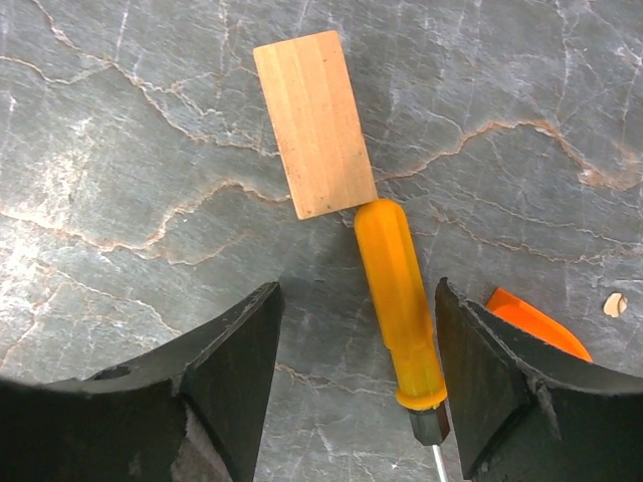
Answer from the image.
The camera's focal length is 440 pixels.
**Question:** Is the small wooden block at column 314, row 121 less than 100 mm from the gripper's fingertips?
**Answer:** yes

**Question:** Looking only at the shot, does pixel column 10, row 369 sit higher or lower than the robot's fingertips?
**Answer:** lower

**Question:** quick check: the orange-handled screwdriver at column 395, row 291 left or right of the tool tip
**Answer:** right

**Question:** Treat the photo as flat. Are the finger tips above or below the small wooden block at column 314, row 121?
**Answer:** below

